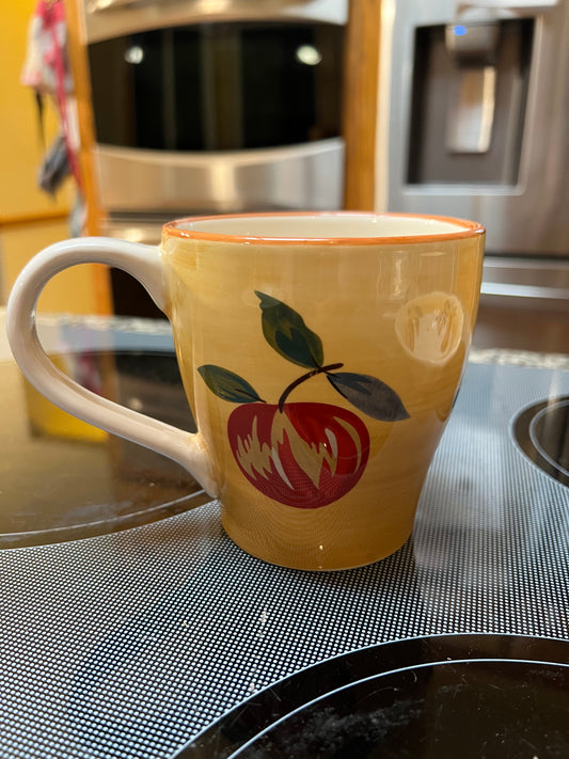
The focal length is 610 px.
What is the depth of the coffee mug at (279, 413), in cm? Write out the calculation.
Opposite edges: (5, 335), (472, 335)
Real size ≈ 20.1 cm
Apparent size = 472 - 5 = 467 px
Depth = focal length · real size / apparent size = 610 · 20.1 / 467 = 26.3 cm
